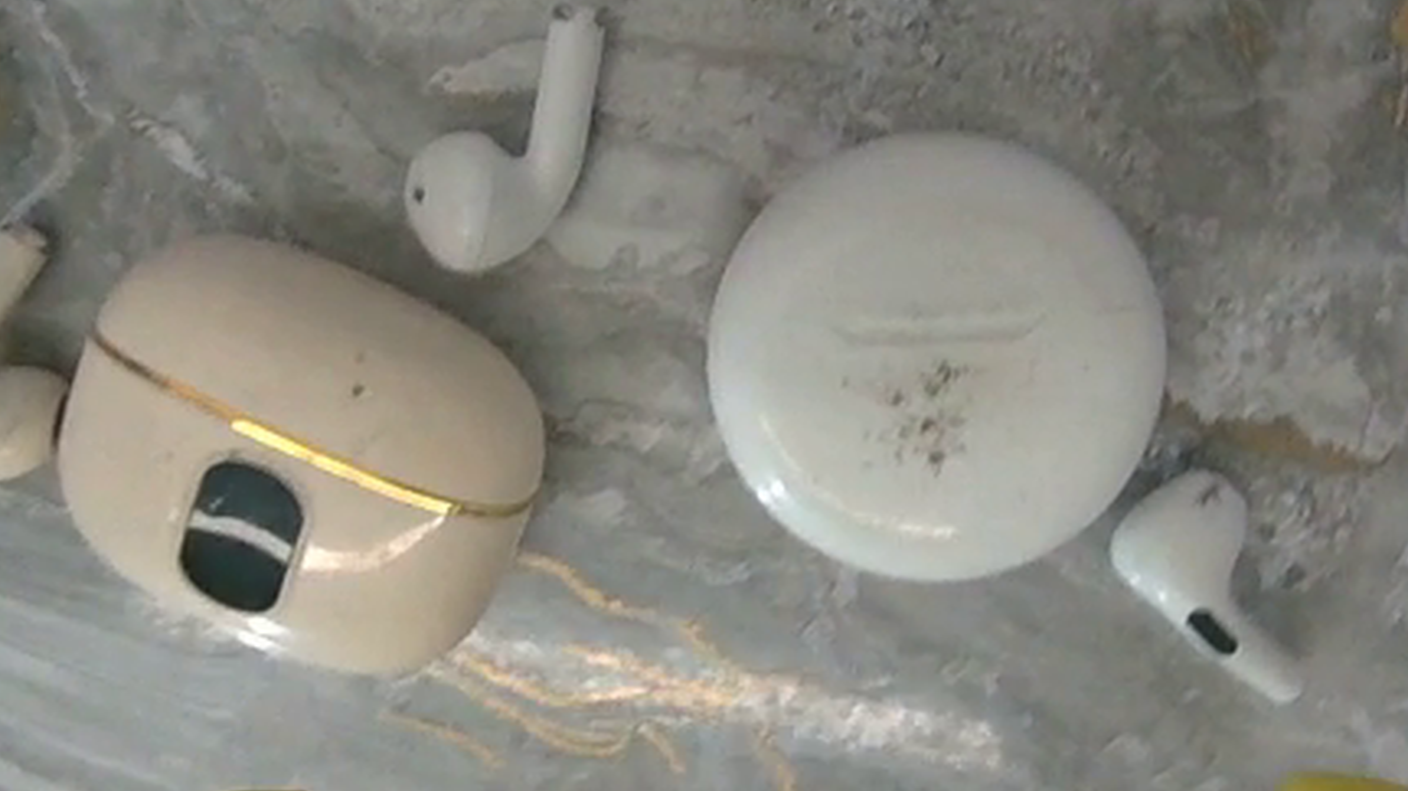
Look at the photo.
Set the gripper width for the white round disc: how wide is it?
It measures about 4.8 centimetres.

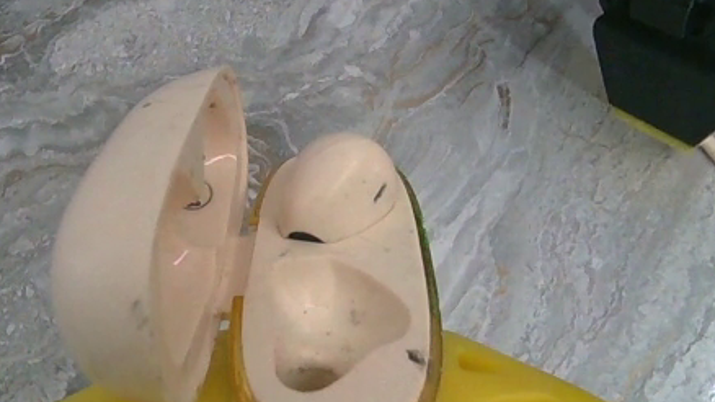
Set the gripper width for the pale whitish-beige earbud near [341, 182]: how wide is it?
It measures about 1.4 centimetres.

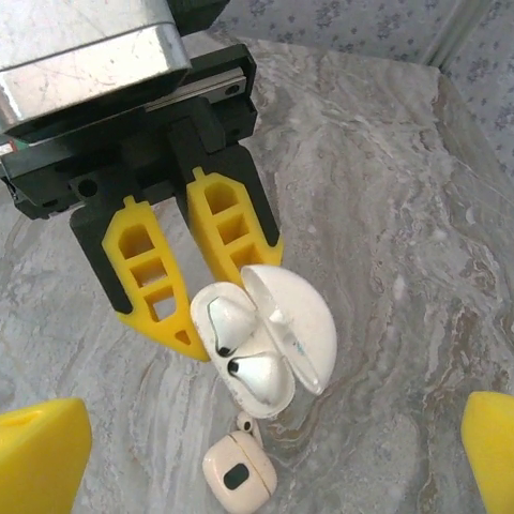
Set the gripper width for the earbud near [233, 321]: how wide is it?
It measures about 1.5 centimetres.

